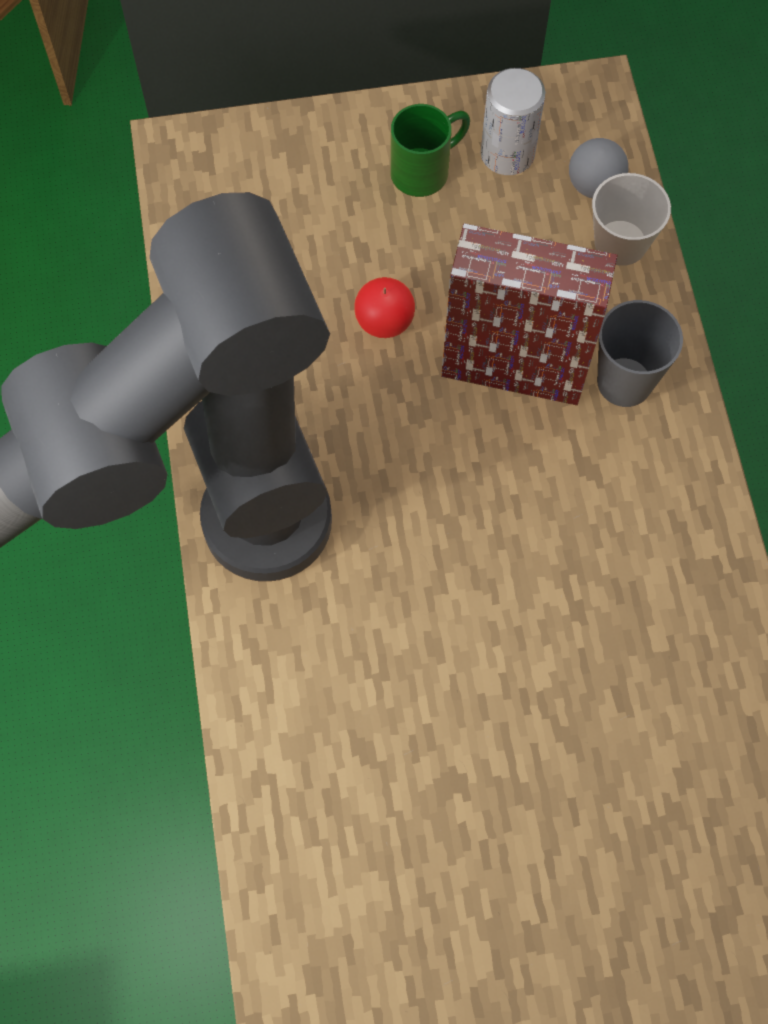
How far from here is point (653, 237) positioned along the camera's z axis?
1582 millimetres

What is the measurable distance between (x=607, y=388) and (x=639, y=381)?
60 millimetres

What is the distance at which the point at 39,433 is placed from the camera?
3.680 feet

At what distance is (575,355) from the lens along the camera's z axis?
1.474 m

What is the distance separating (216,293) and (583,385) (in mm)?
603

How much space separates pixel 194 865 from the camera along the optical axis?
205.8 centimetres

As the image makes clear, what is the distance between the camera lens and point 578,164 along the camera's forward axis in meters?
1.631

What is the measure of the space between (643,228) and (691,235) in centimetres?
85.5

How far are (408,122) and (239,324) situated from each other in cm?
71.9

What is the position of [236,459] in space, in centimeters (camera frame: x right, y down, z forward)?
(-13.4, -4.8, 127.7)

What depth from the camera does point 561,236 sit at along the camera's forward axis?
166.0 centimetres

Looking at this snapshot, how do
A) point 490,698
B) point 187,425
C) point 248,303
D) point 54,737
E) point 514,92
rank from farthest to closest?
point 54,737, point 514,92, point 490,698, point 187,425, point 248,303

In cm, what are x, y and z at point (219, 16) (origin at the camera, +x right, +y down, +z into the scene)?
(-24.3, -73.3, 207.3)

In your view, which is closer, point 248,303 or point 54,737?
point 248,303

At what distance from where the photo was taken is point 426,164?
1.620m

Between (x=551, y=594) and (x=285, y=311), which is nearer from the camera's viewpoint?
(x=285, y=311)

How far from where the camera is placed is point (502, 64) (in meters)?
2.279
